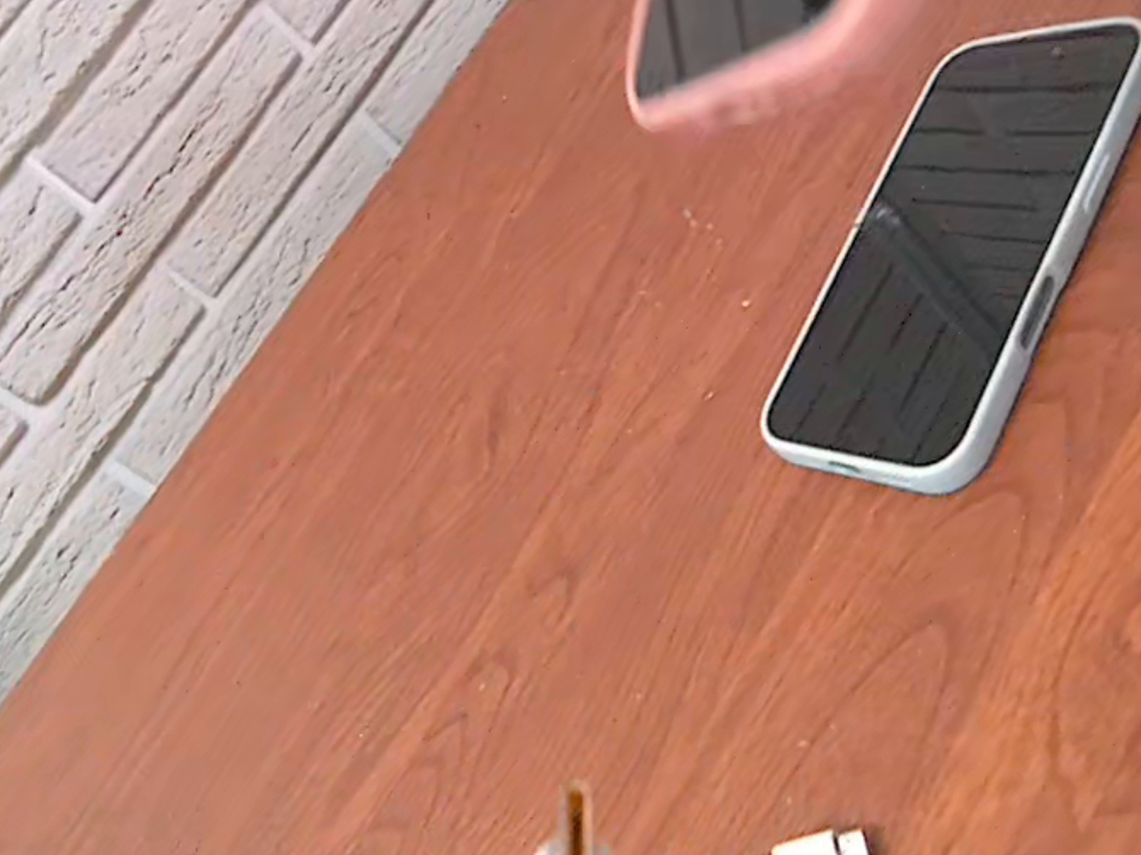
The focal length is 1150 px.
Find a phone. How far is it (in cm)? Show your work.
Pixel: (917, 344)
Edge pixels: (855, 475), (1080, 24)
Size in pixels = sqrt((1080 - 855)^2 + (475 - 24)^2) = 504 px
Actual size ≈ 15.7 cm
Distance = focal length * actual size / size in pixels = 1150 * 15.7 / 504 = 35.8 cm
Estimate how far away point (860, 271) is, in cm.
36.9
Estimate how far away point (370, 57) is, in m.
0.767
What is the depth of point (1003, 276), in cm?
32.5
